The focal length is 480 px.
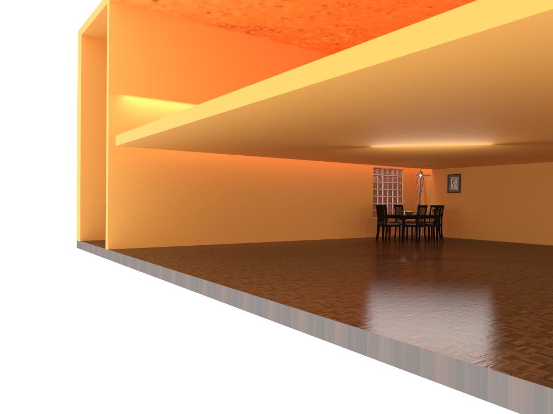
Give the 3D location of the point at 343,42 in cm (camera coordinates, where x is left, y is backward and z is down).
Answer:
(-141, -1004, -345)

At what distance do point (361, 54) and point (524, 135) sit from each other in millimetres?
3887

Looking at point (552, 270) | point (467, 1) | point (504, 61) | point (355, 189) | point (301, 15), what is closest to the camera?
point (504, 61)

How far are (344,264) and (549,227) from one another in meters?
5.83

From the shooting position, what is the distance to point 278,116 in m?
4.94

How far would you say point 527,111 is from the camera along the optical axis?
455 centimetres

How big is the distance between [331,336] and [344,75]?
183cm

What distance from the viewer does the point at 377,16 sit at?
340 inches

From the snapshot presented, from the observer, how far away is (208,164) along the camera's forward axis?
9153 mm

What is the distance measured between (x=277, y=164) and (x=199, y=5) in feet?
11.3

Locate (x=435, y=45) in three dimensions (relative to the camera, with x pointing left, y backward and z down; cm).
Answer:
(-89, -268, -91)

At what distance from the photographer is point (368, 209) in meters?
11.6

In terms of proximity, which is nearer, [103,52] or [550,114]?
[550,114]

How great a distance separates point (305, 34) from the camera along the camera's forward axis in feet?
31.4

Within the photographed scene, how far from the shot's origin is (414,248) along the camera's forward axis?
8798 millimetres

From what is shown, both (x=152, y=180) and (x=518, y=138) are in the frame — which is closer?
(x=518, y=138)

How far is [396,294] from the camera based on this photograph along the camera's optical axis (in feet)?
14.3

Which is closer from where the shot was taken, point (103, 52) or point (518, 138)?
point (518, 138)

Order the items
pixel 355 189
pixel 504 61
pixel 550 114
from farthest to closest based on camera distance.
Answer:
pixel 355 189 > pixel 550 114 > pixel 504 61

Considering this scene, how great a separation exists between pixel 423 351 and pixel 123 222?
654 cm

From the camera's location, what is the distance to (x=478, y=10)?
8.07ft

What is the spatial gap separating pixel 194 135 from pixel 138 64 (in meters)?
2.80

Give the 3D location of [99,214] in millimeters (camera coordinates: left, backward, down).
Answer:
(3683, -9973, 163)
